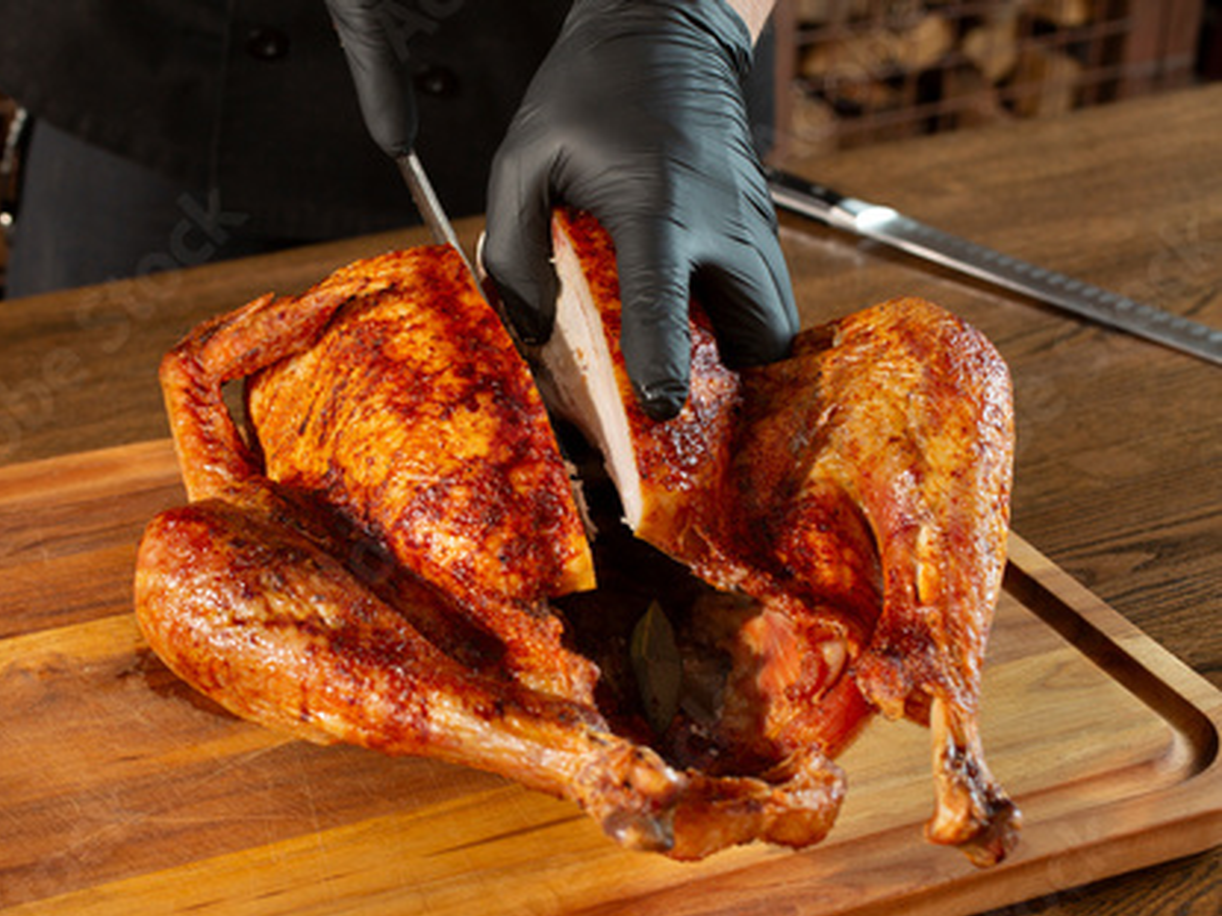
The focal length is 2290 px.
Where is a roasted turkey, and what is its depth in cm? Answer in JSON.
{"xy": [507, 593], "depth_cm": 90.7}
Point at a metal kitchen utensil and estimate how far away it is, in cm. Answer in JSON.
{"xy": [434, 210], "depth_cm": 103.5}
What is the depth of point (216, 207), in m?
1.313
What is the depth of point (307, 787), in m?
0.915
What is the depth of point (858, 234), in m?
1.363
